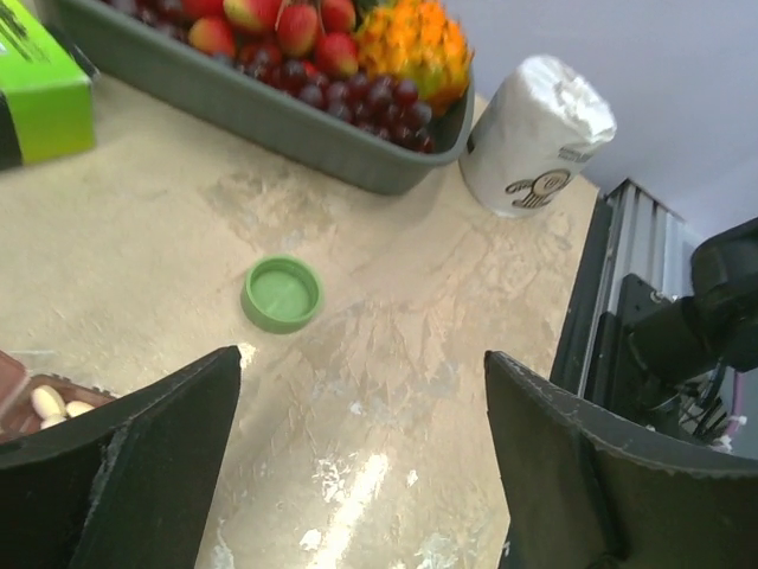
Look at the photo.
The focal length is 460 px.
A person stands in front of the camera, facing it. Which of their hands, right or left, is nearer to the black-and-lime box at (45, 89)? right
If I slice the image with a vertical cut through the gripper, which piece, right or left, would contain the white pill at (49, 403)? left
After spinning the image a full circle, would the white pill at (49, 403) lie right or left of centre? left
